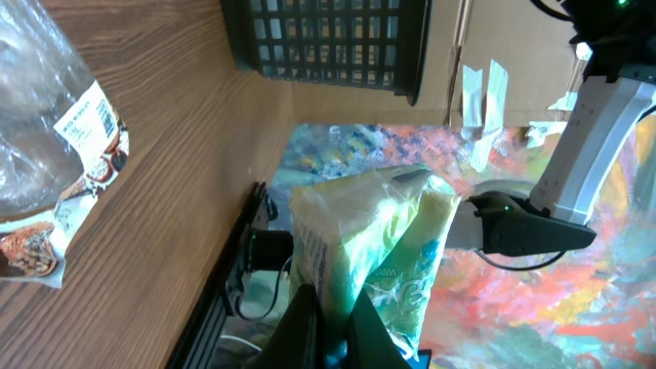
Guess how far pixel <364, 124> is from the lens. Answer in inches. 38.8in, roughly.
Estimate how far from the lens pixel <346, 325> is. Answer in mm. About 79mm.
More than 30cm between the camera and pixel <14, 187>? No
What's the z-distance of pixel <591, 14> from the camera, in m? Depth: 0.372m.
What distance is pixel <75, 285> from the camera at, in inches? Estimated at 9.0in.
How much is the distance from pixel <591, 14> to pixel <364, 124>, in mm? Approximately 644mm.
